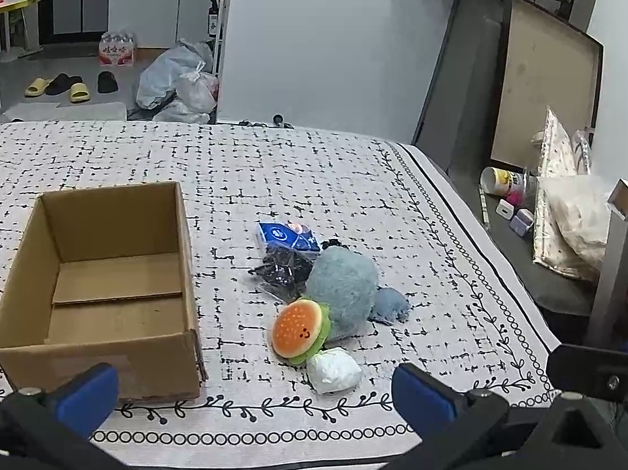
Q: will need to grip the burger plush at 301,328, how wide is it
[centimetres] Just the number.
A: 5
Q: How far back from the lens is the blue-grey plush at 342,280, in centimetres? Just the number.
A: 40
Q: How far into the scene is the cardboard box at 100,283, counting from the camera, in centimetres? Just the number.
A: 43
Q: Ranking the burger plush at 301,328 and the blue tissue pack by distance from the camera, which comes out farther?
A: blue tissue pack
